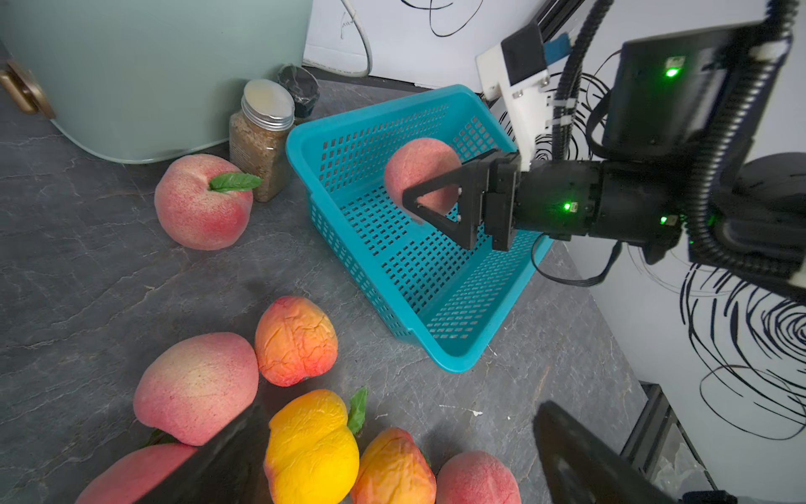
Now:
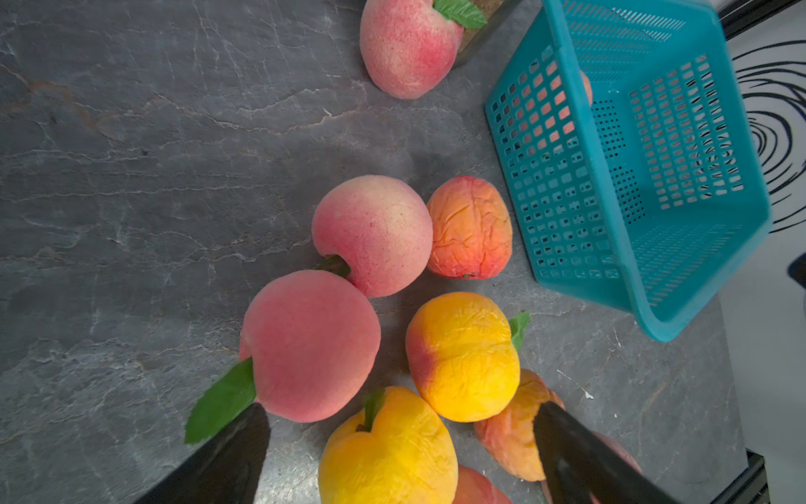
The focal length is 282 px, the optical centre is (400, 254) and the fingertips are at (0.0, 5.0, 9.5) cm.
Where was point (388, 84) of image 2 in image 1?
[197, 247]
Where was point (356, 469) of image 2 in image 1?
out of view
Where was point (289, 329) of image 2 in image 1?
out of view
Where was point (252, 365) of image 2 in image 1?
out of view
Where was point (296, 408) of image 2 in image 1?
out of view
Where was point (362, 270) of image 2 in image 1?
[177, 435]
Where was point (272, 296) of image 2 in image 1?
[82, 501]
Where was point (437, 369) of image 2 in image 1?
[275, 484]
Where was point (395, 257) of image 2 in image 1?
[202, 413]
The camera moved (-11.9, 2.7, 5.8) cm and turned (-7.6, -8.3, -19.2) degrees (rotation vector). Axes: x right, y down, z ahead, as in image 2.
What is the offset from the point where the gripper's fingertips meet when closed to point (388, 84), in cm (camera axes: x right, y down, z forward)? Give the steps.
In image 1: (197, 247)
Lens distortion: small
Without the rotation = (197, 247) rotated by (7.6, 8.3, 19.2) degrees = (267, 156)
Shift in x = 267 − 388 = -121 px
Pixels from centre = 267 − 400 = -133 px
Depth = (focal length × move right − pixels from centre × move ahead) ÷ shift = (282 × (-11.9) − (-133) × 5.8) ÷ (-121) = (-3355.8 − (-771.4)) ÷ (-121) = -2584.4 ÷ (-121) = 21.4 cm
Right of the camera ≈ -0.9 cm
Down from the camera ≈ -12.1 cm
Offset = (right, down, depth) − fingertips = (-0.9, -12.1, 21.4) − (0.0, 5.0, 9.5) = (-0.9, -17.1, 11.9) cm
Would the fingertips close on that exact spot? no
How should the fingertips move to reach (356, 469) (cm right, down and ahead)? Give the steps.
In image 1: out of view, so can't triangulate
Estimated depth ≈ 13.8 cm
Right of the camera ≈ -2.1 cm
Down from the camera ≈ 9.8 cm
Offset = (right, down, depth) − fingertips = (-2.1, 9.8, 13.8) − (0.0, 5.0, 9.5) = (-2.1, 4.8, 4.3) cm
Would the fingertips close on that exact spot? no
